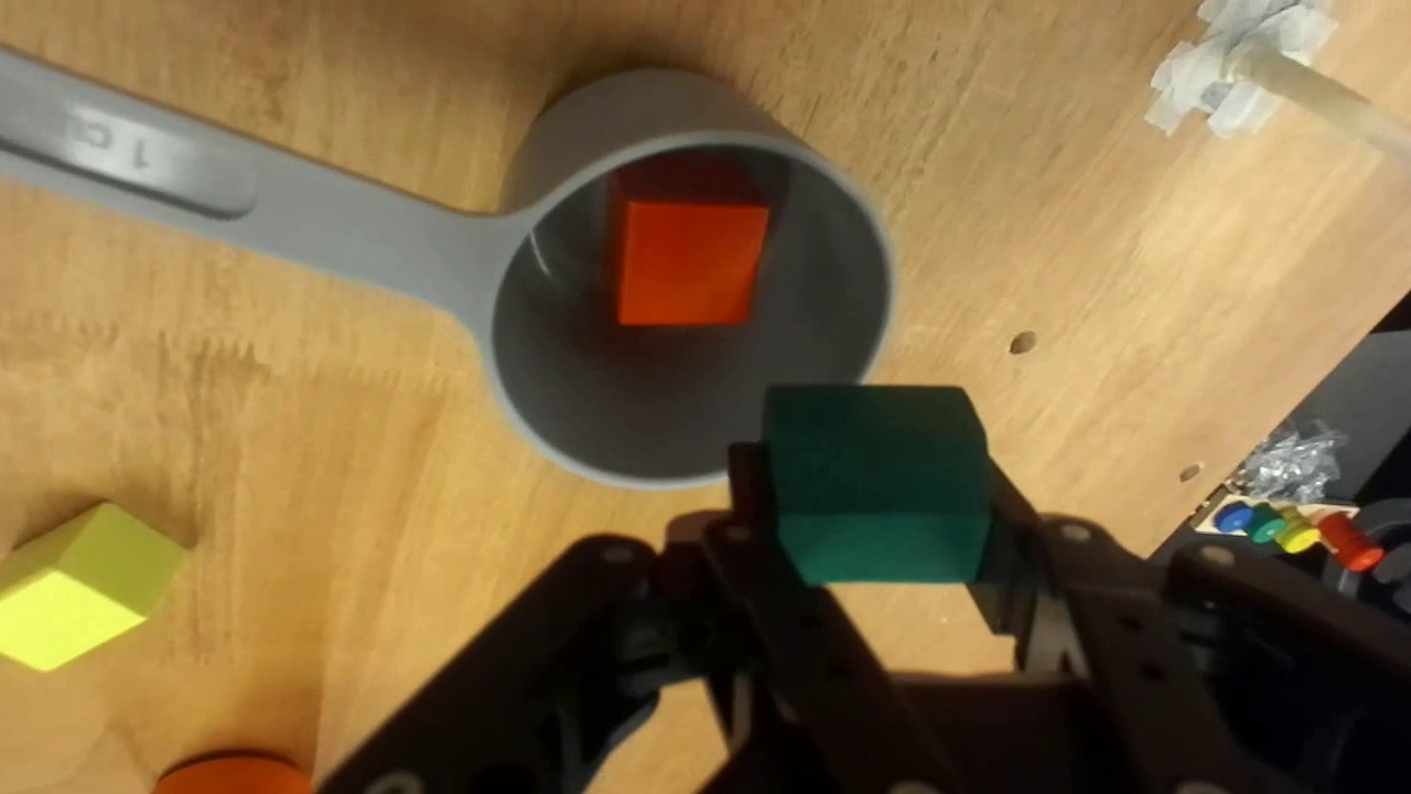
Operator: More than 3 inches wide: is that true of the dark green solid cube at (876, 452)?
Robot: no
Operator: Need depth of the dark green solid cube at (876, 452) from the camera. In inches, please.
Robot: 5.7
Operator: What's the camera depth reading for the red cube at (689, 265) (inches)?
Robot: 7.1
